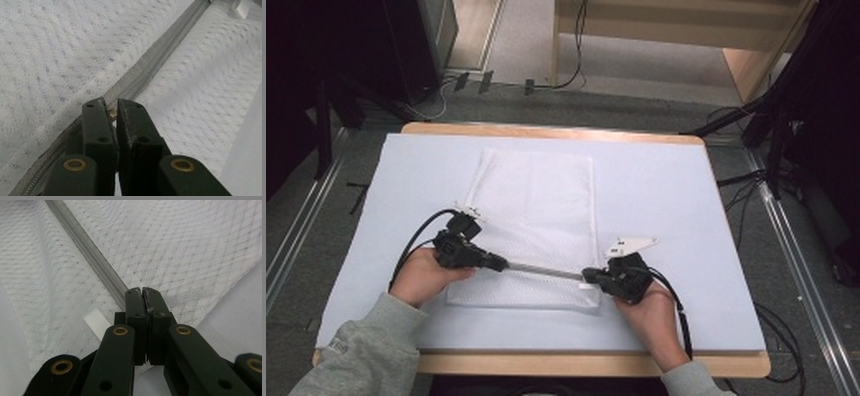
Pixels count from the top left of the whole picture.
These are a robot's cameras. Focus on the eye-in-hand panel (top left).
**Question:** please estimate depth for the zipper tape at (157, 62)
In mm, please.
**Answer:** Around 173 mm.

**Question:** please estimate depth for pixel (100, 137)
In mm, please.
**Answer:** Around 81 mm.

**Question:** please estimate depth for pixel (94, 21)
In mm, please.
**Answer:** Around 155 mm.

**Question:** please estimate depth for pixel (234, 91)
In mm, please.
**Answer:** Around 198 mm.

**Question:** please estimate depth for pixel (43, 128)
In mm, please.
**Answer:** Around 107 mm.

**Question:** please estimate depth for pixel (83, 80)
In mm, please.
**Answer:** Around 128 mm.

